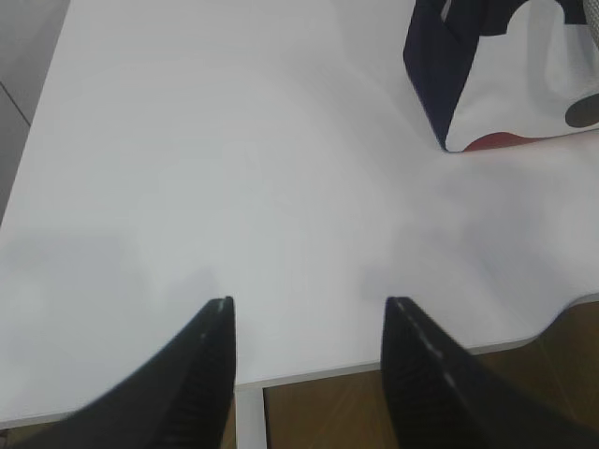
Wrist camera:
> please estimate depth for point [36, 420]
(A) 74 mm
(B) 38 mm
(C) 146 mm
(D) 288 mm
D
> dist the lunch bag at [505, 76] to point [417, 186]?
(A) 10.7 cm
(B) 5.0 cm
A
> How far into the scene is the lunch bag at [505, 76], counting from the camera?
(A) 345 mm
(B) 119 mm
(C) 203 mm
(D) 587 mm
A
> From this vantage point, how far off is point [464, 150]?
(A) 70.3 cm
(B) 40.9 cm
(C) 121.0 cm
B
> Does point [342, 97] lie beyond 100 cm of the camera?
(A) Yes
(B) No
B
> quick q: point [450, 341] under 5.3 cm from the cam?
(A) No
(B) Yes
A
